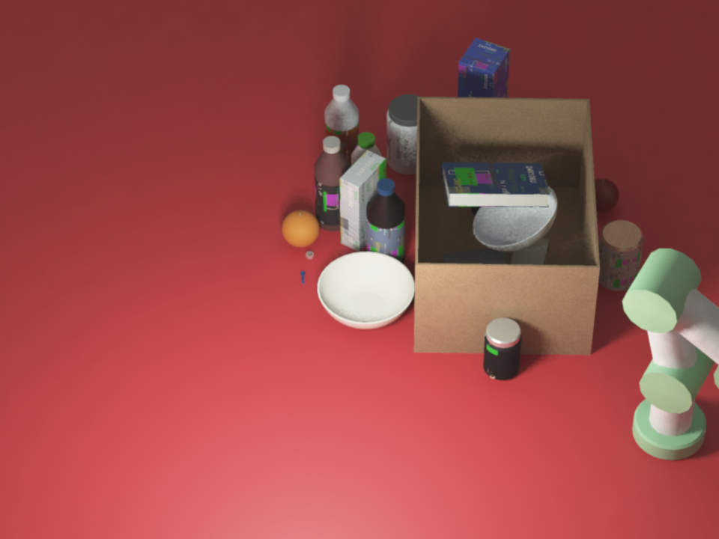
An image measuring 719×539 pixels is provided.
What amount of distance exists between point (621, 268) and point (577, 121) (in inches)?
11.15

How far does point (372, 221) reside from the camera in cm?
385.6

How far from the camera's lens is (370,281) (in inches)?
153.92

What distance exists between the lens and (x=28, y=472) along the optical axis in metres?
3.646

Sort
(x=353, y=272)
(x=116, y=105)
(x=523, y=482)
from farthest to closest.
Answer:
(x=116, y=105) → (x=353, y=272) → (x=523, y=482)

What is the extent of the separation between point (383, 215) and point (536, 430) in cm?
46.0

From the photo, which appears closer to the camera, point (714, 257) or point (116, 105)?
point (714, 257)

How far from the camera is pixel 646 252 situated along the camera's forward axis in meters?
3.966

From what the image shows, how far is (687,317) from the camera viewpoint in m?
3.440

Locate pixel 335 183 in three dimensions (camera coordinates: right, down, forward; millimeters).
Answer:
(-41, -150, 3917)

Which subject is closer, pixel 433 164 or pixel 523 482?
pixel 523 482

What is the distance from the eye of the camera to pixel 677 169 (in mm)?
4106

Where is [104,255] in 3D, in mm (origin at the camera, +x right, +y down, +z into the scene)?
(-452, -25, 3970)

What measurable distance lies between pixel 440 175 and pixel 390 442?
1.961 ft

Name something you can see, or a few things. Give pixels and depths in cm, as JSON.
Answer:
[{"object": "bottle", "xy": [329, 183], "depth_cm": 391.7}]

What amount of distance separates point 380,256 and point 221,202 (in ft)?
1.124

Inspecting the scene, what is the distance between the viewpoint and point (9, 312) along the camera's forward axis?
3881 millimetres

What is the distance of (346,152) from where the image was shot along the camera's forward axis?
160.24 inches
